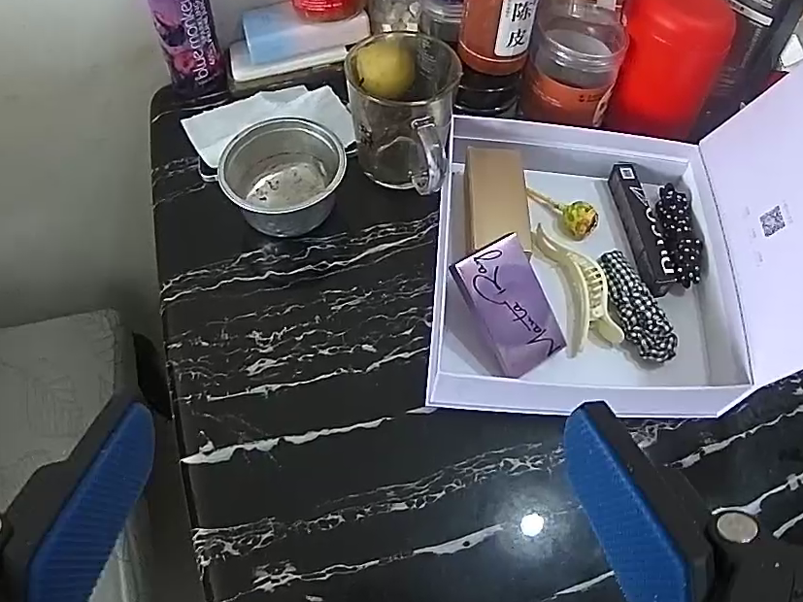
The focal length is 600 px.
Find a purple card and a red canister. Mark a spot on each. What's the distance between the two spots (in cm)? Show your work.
Purple card: pixel (498, 282), depth ≈ 39.1 cm
Red canister: pixel (682, 23), depth ≈ 40.6 cm
Offset in the image plane ≈ 26.4 cm
Depth offset = 40.6 − 39.1 = 1.5 cm
Straight-line distance = √(offset in the image plane² + depth offset²) = √(26.4² + 1.5²) = 26.4 cm
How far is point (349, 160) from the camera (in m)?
0.52
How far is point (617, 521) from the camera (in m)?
0.09
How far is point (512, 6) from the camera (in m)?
0.41
